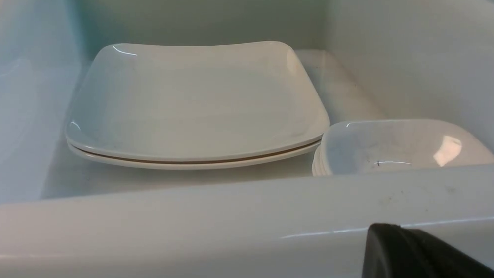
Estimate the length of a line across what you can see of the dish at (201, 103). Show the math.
Physical size ~ 24.2 cm
Opposite edges: (73, 104), (320, 100)
Size in the image = sqrt((320 - 73)**2 + (104 - 100)**2) = 247 px
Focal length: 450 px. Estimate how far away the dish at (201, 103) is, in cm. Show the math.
Distance from the camera = focal length * physical size / size in the image = 450 * 24.2 / 247 = 44.1 cm
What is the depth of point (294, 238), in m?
0.139
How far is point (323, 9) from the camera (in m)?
0.588
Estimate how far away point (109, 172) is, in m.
0.375
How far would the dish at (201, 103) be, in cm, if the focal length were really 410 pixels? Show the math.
Distance from the camera = focal length * physical size / size in the image = 410 * 24.2 / 247 = 40.2 cm
